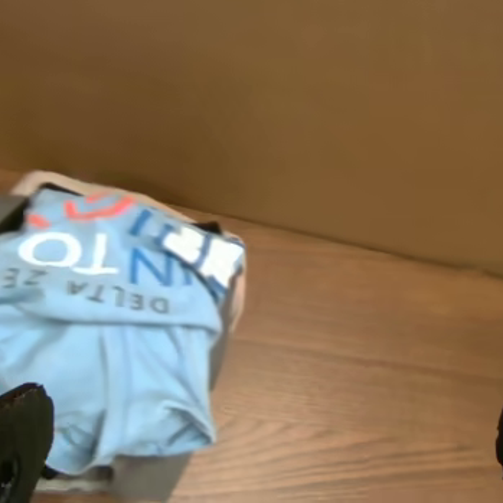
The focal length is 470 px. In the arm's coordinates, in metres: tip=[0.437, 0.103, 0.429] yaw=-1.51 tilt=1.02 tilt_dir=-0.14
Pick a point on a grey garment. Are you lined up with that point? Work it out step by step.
Grey garment: pixel (140, 479)
Spot straight below the gripper: (133, 493)
Offset right in the image ≈ 0.001 m
Offset up in the image ≈ 0.009 m
Image right, in the arm's axes = (cos(yaw), sin(yaw)) = (cos(-1.51), sin(-1.51)) = (0.061, -0.998)
Image up, in the arm's axes = (-sin(yaw), cos(yaw)) = (0.998, 0.061)
Move = offset right × image right + offset up × image up = 0.001 × (0.061, -0.998) + 0.009 × (0.998, 0.061) = (0.009, 0.000) m
Target = tip + move = (0.437, 0.103) + (0.009, 0.000) = (0.446, 0.103) m
Distance to move = √(0.009² + 0.000²) = 0.009 m
Lined up (within 0.02 m)? 0.009 < 0.02, so yes
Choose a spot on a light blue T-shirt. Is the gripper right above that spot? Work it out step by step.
Light blue T-shirt: pixel (72, 307)
Spot straight below the gripper: (133, 493)
Offset right in the image ≈ -0.070 m
Offset up in the image ≈ 0.104 m
Image right, in the arm's axes = (cos(yaw), sin(yaw)) = (cos(-1.51), sin(-1.51)) = (0.061, -0.998)
Image up, in the arm's axes = (-sin(yaw), cos(yaw)) = (0.998, 0.061)
Move = offset right × image right + offset up × image up = -0.070 × (0.061, -0.998) + 0.104 × (0.998, 0.061) = (0.100, 0.076) m
Target = tip + move = (0.437, 0.103) + (0.100, 0.076) = (0.537, 0.179) m
Distance to move = √(0.100² + 0.076²) = 0.126 m
Lined up (within 0.02 m)? 0.126 ≥ 0.02, so no
